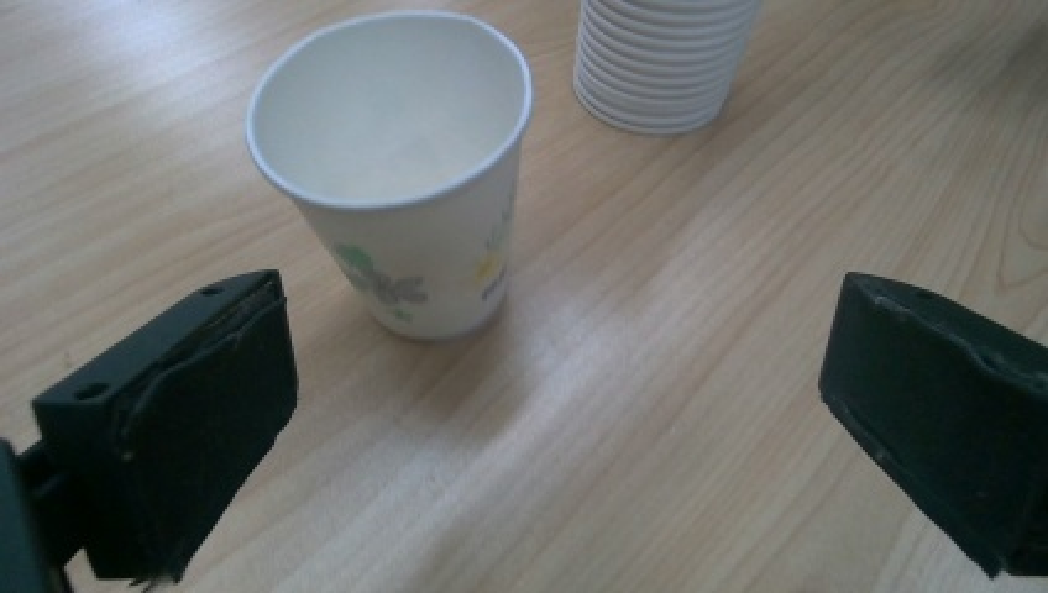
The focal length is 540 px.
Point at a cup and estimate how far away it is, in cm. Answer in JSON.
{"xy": [391, 107], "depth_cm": 16.7}
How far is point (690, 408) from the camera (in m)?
0.171
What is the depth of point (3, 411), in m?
0.171
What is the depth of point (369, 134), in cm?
16.8
